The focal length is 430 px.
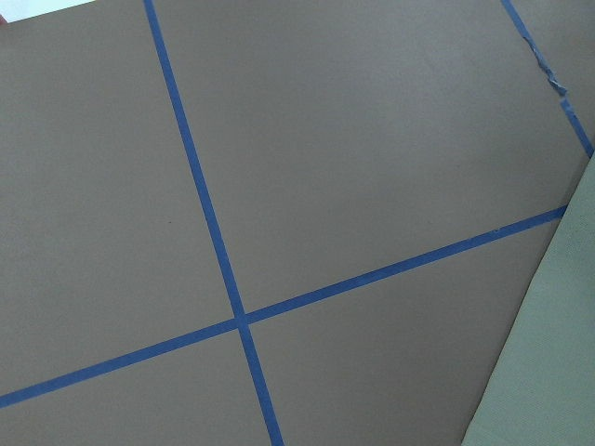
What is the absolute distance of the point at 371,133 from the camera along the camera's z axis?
0.456 meters

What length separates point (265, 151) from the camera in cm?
44.7

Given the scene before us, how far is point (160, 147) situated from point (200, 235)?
0.105 metres

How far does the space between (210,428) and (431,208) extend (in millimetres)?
292

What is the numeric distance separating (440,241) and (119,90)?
369 millimetres

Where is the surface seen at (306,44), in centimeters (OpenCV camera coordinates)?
(0.9, -20.3, 48.4)

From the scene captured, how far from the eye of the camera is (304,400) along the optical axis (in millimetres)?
383

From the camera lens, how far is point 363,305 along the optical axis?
15.99 inches

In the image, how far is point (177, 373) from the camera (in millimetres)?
386

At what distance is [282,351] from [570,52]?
1.509 feet

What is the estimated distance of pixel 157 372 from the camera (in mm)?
386

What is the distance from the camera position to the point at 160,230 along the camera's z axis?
42.1cm

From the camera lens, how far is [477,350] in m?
0.397

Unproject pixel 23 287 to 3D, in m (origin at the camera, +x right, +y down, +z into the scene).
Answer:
(-0.257, 0.058, 0.404)

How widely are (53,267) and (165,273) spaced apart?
106mm

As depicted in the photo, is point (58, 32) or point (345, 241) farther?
point (58, 32)

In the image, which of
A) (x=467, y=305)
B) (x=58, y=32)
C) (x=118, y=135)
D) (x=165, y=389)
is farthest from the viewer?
(x=58, y=32)

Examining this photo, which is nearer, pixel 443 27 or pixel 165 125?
pixel 165 125

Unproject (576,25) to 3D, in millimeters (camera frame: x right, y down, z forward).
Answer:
(325, -233, 500)

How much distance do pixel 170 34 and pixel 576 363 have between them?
20.93 inches

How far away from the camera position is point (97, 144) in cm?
44.5

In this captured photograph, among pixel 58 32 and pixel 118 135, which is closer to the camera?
pixel 118 135

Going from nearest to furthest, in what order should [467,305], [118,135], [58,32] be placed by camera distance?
[467,305] → [118,135] → [58,32]
